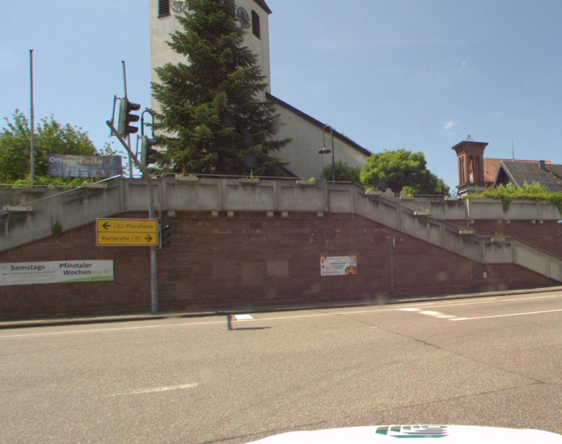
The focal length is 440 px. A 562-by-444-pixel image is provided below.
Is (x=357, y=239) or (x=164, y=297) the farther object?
(x=357, y=239)

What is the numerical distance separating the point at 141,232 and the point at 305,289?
6.75m

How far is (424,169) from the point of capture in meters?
27.3

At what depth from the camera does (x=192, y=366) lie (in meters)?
7.13

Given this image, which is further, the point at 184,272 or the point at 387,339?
the point at 184,272

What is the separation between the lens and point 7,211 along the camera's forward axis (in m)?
19.0

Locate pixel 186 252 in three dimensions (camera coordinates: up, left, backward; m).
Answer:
(-1.30, 3.59, -19.66)

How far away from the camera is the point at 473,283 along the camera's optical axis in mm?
20855

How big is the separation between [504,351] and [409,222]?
1490 centimetres

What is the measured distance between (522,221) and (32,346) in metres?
24.3

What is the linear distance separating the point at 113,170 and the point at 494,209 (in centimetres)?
2086

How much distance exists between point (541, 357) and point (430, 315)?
18.6ft

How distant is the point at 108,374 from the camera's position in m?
7.09

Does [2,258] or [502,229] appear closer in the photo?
[2,258]

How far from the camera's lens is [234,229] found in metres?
20.0

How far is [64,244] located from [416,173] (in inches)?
715

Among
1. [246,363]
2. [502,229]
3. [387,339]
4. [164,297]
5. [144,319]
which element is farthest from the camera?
[502,229]

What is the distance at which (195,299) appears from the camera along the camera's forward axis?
19442mm

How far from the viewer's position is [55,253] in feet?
62.4

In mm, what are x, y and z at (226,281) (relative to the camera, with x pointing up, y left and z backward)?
(-2527, 2066, -19729)

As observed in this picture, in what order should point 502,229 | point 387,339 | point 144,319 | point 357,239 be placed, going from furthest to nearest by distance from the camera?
point 502,229 > point 357,239 > point 144,319 > point 387,339

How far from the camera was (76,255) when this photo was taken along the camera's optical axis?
1930cm

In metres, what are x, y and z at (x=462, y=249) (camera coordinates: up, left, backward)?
(-1.30, -9.15, -20.83)
